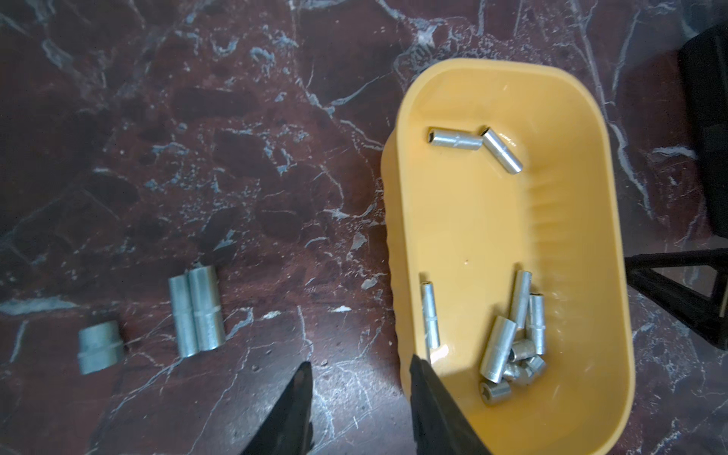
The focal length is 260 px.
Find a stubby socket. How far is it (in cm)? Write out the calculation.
Location: (101, 346)
Endpoints: (93, 326), (105, 368)
Size in the image = √((105 − 93)² + (368 − 326)²) = 44 px
Actual size ≈ 2.3 cm
Depth = focal length × actual size / size in the image = 260 × 2.3 / 44 = 13.6 cm
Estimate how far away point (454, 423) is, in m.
0.065
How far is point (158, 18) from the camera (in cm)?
16.9
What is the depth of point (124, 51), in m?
0.163
